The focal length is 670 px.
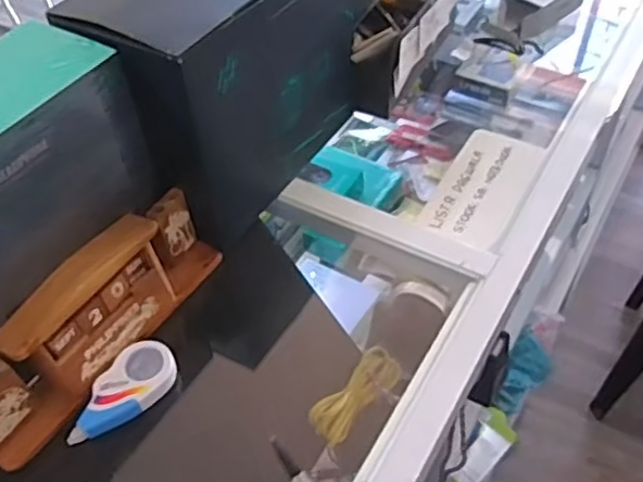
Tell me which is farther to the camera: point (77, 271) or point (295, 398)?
point (295, 398)

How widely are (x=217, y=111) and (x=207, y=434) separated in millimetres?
509

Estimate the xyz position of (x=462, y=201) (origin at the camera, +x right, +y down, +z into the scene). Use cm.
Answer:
(13.7, -3.9, 64.8)

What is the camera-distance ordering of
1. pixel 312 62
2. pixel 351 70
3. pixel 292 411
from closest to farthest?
1. pixel 312 62
2. pixel 351 70
3. pixel 292 411

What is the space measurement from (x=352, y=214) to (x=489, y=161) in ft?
0.523

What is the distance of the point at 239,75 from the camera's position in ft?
1.728

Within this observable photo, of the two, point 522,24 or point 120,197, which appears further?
point 522,24

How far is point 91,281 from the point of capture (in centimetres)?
52.9

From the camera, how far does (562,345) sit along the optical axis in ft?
5.170

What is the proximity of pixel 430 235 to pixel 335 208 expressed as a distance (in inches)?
3.66

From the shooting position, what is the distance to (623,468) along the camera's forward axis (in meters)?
1.471

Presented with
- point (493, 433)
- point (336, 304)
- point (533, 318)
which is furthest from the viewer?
point (533, 318)

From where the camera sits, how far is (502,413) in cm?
118.6

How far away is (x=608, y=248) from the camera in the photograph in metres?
1.858

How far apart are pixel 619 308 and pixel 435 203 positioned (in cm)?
128.2

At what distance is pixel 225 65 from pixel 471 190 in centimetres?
27.8

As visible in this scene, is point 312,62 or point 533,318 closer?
point 312,62

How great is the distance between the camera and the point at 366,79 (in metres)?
0.684

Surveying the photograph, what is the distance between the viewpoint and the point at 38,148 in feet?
1.705

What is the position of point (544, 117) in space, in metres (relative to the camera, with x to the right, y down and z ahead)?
(0.357, -0.197, 1.068)

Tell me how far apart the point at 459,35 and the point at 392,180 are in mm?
276

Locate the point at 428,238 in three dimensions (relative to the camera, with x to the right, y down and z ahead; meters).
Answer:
(0.097, -0.002, 0.604)

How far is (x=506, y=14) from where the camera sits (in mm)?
802
